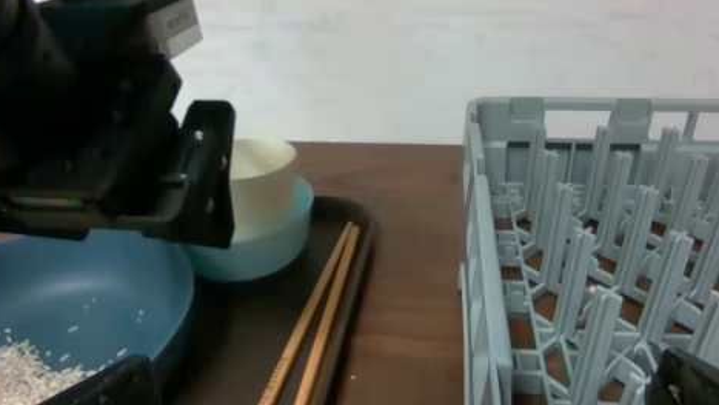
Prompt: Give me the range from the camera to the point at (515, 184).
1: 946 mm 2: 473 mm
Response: 2

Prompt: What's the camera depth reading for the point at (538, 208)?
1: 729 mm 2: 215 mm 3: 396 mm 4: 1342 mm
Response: 3

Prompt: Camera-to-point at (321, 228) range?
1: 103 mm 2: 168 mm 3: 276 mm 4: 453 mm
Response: 4

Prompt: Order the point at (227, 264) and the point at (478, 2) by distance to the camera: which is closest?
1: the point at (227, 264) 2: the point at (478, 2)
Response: 1

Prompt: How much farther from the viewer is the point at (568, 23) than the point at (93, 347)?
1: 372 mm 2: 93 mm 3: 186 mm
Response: 3

